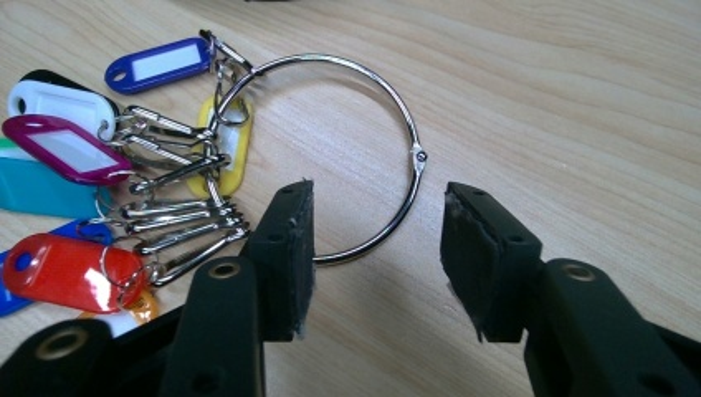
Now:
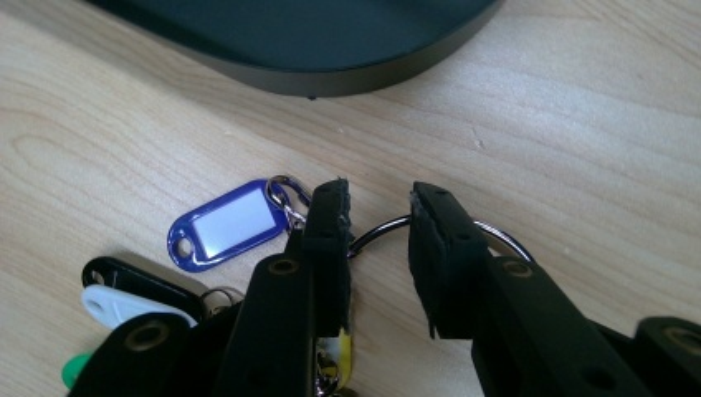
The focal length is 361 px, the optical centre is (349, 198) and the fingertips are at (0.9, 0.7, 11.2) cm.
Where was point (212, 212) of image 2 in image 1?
[149, 57]
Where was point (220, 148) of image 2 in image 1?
[170, 21]
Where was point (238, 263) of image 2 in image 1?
[160, 94]
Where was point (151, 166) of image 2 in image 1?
[111, 27]
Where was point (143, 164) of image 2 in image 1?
[103, 25]
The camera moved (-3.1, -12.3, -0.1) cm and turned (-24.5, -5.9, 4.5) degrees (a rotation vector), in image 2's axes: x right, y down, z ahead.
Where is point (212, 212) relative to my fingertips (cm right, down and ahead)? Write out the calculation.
Same point in image 1: (149, 57)
Lens distortion: small
Corrected for the turn = (149, 57) rotated by (24.5, 5.9, -4.5) degrees = (124, -133)
Parallax in y = -133 - 212 = -345 px
Pixels from centre = -133 - 198 = -331 px
Depth = (focal length * move down - pixels from centre * move ahead) / parallax = (361 * (-12.3) - (-331) * (-0.1)) / (-345) = (-4440.3 - 33.1) / (-345) = -4473.4 / (-345) = 13.0 cm
Right of the camera = (x - centre x) * depth / focal length = (212 - 349) * 13.0 / 361 = -4.9 cm
Down from the camera = (y - centre y) * depth / focal length = (212 - 198) * 13.0 / 361 = 0.5 cm
From the fingertips = (right, down, depth) - fingertips = (-4.9, 0.5, 13.0) - (0.9, 0.7, 11.2) = (-5.8, -0.2, 1.8) cm
Between the fingers? no
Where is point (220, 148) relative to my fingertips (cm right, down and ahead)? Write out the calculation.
Same point in image 1: (170, 21)
Lens distortion: small
Corrected for the turn = (170, 21) rotated by (24.5, 5.9, -4.5) degrees = (133, -198)
Parallax in y = -198 - 148 = -346 px
Pixels from centre = -198 - 198 = -396 px
Depth = (focal length * move down - pixels from centre * move ahead) / parallax = (361 * (-12.3) - (-396) * (-0.1)) / (-346) = (-4440.3 - 39.6) / (-346) = -4479.9 / (-346) = 12.9 cm
Right of the camera = (x - centre x) * depth / focal length = (220 - 349) * 12.9 / 361 = -4.6 cm
Down from the camera = (y - centre y) * depth / focal length = (148 - 198) * 12.9 / 361 = -1.8 cm
From the fingertips = (right, down, depth) - fingertips = (-4.6, -1.8, 12.9) - (0.9, 0.7, 11.2) = (-5.5, -2.5, 1.7) cm
Between the fingers? no
